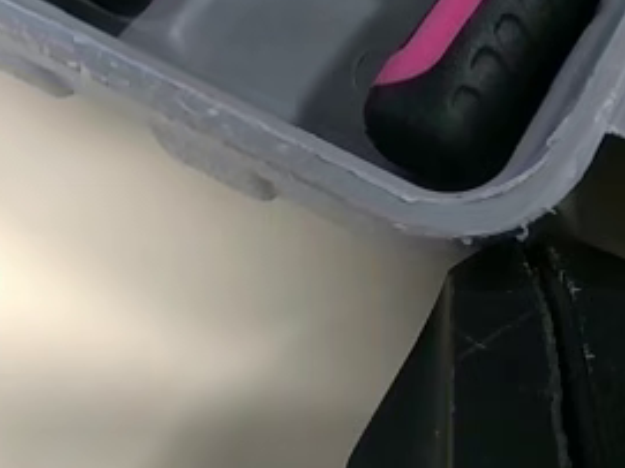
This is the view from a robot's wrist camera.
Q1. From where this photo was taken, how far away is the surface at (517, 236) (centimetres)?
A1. 8.0

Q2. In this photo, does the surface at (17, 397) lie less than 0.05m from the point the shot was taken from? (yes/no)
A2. No.

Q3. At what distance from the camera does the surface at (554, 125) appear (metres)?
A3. 0.079

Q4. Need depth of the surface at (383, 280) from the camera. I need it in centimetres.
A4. 9.2

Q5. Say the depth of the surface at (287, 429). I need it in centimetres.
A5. 9.4

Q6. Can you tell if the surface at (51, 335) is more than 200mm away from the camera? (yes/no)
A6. No.

